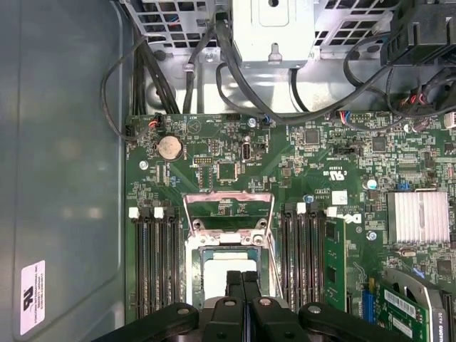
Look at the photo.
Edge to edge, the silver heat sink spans 0.05 metres.
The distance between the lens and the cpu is 0.23 metres.
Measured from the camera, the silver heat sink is 0.23 metres away.
